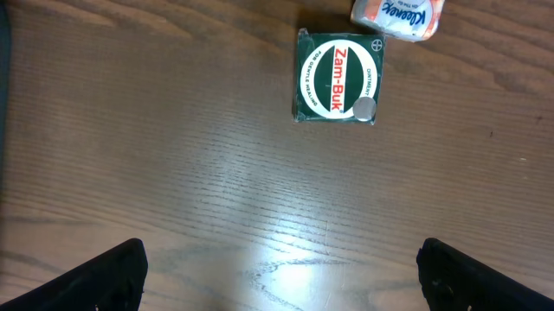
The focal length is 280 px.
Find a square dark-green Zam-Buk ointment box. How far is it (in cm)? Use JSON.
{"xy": [337, 78], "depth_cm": 20.1}
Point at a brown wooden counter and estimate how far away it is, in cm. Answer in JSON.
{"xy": [173, 155], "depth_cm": 24.7}
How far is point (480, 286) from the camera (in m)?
0.06
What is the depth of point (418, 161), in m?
0.24
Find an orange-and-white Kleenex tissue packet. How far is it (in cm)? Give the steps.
Location: (394, 17)
Endpoints: (351, 21), (439, 21)
Apparent size = 439 - 351 = 88 px
True size ≈ 5.6 cm
Distance from the camera = focal length × true size / apparent size = 280 × 5.6 / 88 = 17.8 cm
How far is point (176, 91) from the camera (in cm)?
23.1
